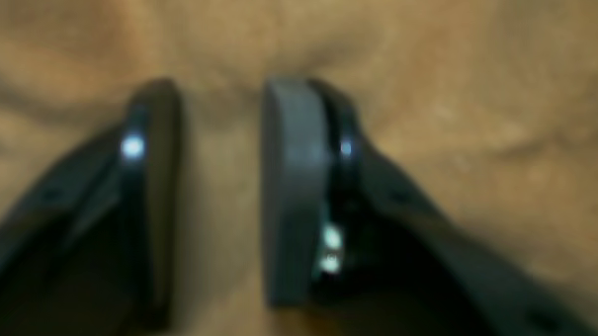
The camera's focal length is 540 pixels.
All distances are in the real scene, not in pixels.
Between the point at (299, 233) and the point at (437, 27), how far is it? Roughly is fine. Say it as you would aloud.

seventy-four millimetres

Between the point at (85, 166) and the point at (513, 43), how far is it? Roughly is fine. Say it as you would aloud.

one hundred six millimetres

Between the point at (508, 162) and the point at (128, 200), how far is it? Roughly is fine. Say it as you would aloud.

eighty-nine millimetres

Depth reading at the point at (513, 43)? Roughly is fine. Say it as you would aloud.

one hundred thirty-eight millimetres

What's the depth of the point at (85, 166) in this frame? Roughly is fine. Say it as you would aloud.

ninety-one millimetres

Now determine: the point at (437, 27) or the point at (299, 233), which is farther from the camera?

the point at (437, 27)

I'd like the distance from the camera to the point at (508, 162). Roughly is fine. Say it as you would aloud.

one hundred thirty-three millimetres

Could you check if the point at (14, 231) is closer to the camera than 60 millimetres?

no

